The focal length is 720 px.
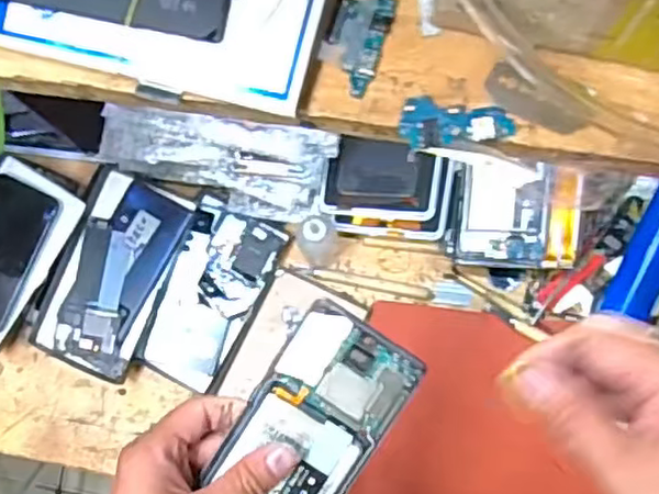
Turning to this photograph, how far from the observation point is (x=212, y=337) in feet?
2.227

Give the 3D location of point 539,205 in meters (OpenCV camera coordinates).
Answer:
(0.175, -0.030, 0.652)

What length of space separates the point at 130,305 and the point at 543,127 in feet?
1.554

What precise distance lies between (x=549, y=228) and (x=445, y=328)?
12.5cm

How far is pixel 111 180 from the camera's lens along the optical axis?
2.310ft

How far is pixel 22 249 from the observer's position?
28.78 inches

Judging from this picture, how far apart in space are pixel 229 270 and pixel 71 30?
1.303 ft

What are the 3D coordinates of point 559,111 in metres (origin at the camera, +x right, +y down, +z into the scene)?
(0.087, -0.050, 0.304)

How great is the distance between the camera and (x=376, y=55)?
316 millimetres

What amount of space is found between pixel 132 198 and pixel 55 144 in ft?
0.359

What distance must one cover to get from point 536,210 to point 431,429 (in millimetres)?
217

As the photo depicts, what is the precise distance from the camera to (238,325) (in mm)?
683

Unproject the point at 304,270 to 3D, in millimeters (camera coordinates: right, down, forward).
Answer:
(-27, 26, 706)

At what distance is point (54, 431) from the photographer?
0.691 meters

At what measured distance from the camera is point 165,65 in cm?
31.3

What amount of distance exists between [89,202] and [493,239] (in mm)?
381

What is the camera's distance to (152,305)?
68.1cm

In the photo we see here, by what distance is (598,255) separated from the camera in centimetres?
67.9
